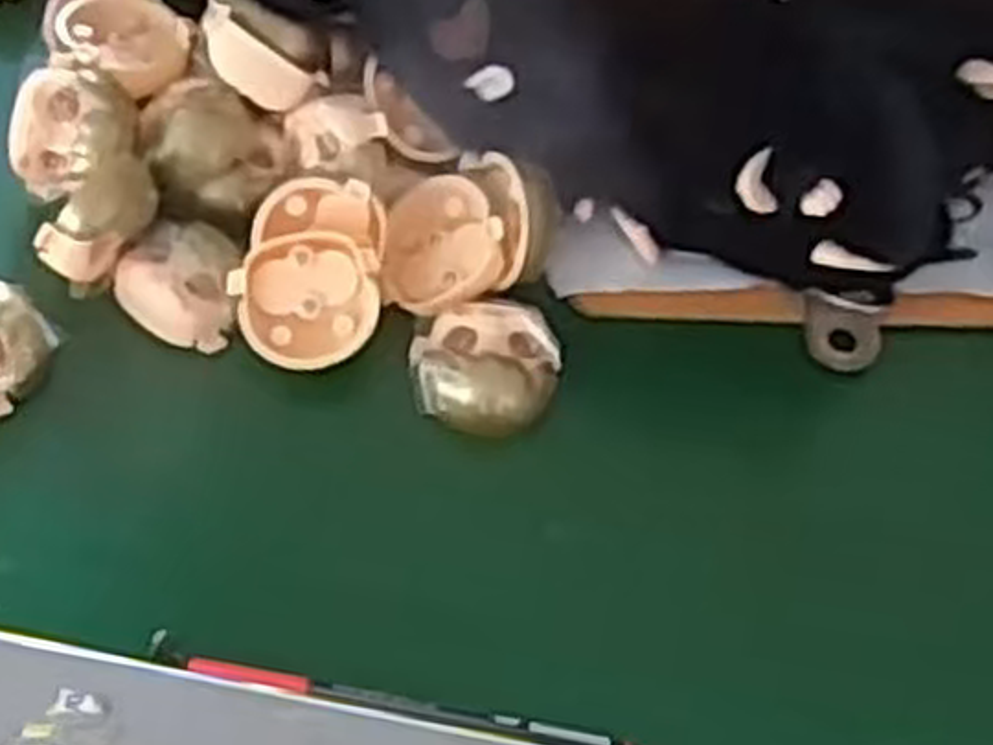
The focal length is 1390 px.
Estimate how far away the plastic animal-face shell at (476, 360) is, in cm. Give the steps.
Endpoints: (408, 368), (562, 368)
Actual span ≈ 5.5 cm
Span in pixels = 562 - 408 = 154 px
Distance = focal length × actual span / span in pixels = 1390 × 5.5 / 154 = 49.6 cm
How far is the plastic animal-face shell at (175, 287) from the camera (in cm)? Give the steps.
Endpoints: (175, 220), (176, 350)
Actual span ≈ 4.7 cm
Span in pixels = √((176 - 175)² + (350 - 220)²) = 130 px
Distance = focal length × actual span / span in pixels = 1390 × 4.7 / 130 = 50.3 cm
